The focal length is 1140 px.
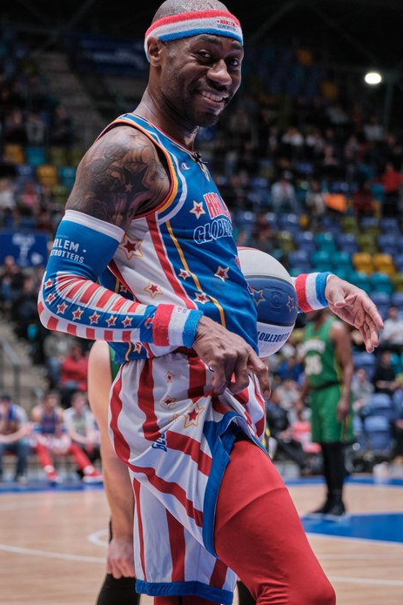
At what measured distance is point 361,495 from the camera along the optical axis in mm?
12251

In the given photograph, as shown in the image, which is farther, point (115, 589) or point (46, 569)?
point (46, 569)

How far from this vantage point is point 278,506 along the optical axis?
7.71 ft

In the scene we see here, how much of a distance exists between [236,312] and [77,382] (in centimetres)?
1269

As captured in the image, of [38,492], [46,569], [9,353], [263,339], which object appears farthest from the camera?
[9,353]

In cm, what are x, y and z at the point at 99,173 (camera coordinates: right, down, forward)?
(-23, -29, 253)

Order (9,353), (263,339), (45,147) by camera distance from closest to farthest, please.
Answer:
(263,339) → (9,353) → (45,147)

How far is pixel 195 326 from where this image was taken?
93.9 inches

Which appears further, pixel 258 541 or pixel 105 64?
pixel 105 64

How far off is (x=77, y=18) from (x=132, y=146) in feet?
70.7

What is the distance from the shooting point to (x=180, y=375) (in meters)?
2.53

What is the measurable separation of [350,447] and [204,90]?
13490mm

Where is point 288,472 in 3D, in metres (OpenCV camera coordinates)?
(1.18, 2.30, 15.41)

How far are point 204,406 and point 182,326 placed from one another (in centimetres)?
21

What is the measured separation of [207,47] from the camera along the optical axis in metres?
2.64

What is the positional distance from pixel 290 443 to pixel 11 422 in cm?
378

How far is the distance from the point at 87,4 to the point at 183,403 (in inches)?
834

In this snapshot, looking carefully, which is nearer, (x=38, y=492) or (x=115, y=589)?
(x=115, y=589)

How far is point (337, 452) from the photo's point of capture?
9417 millimetres

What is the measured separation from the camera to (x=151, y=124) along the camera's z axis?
106 inches

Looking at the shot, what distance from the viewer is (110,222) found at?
99.3 inches

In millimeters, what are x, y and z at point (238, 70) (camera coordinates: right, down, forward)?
(89, -552, 2714)

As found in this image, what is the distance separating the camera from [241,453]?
8.03ft
